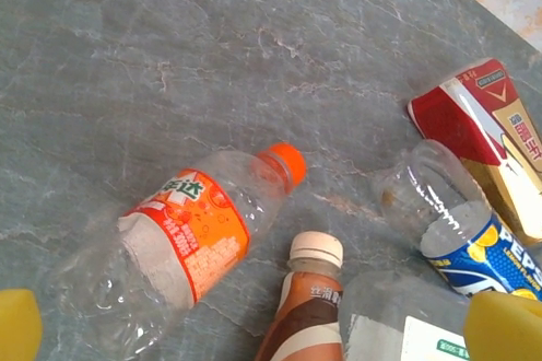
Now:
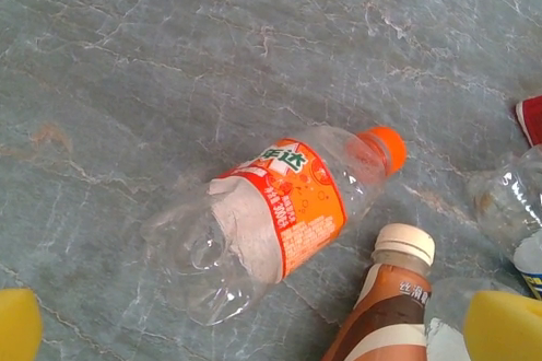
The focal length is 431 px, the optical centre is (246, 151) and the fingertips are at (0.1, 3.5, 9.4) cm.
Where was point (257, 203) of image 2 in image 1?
[156, 236]
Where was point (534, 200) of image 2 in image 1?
[425, 191]
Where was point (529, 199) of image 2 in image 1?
[420, 191]
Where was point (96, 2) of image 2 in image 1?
out of view
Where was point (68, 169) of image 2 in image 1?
out of view
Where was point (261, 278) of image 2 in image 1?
[171, 306]
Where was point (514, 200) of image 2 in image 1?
[413, 193]
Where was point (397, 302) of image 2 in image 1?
[310, 306]
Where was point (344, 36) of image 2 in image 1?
[240, 62]
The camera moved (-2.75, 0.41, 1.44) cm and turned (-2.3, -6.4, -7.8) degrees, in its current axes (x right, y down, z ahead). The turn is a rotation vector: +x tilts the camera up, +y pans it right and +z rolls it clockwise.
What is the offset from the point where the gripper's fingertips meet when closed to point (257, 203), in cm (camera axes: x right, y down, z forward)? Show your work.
Same point in image 1: (156, 236)
Lens distortion: small
With the camera's turn undone = (156, 236) rotated by (2.3, 6.4, 7.8) degrees = (196, 207)
Shift in x = 196 − 257 = -61 px
Pixels from centre = 196 − 246 = -50 px
Depth = (focal length × move right − pixels from centre × move ahead) ÷ shift = (431 × (-2.75) − (-50) × 1.44) ÷ (-61) = (-1185.25 − (-72)) ÷ (-61) = -1113.25 ÷ (-61) = 18.2 cm
Right of the camera = (x − centre x) × depth ÷ focal length = (257 − 246) × 18.2 ÷ 431 = 0.5 cm
Down from the camera = (y − centre y) × depth ÷ focal length = (203 − 151) × 18.2 ÷ 431 = 2.2 cm
From the fingertips = (right, down, depth) − fingertips = (0.5, 2.2, 18.2) − (0.1, 3.5, 9.4) = (0.4, -1.3, 8.8) cm
Would closing now pinch that exact spot? no
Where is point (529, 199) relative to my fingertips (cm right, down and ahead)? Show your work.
Same point in image 1: (420, 191)
Lens distortion: small
With the camera's turn undone = (420, 191) rotated by (2.3, 6.4, 7.8) degrees = (471, 203)
Shift in x = 471 − 529 = -58 px
Pixels from centre = 471 − 246 = 225 px
Depth = (focal length × move right − pixels from centre × move ahead) ÷ shift = (431 × (-2.75) − 225 × 1.44) ÷ (-58) = (-1185.25 − 324) ÷ (-58) = -1509.25 ÷ (-58) = 26.0 cm
Right of the camera ≈ 17.3 cm
Down from the camera ≈ 2.9 cm
From the fingertips = (right, down, depth) − fingertips = (17.3, 2.9, 26.0) − (0.1, 3.5, 9.4) = (17.2, -0.6, 16.6) cm
Would closing now pinch that exact spot? no
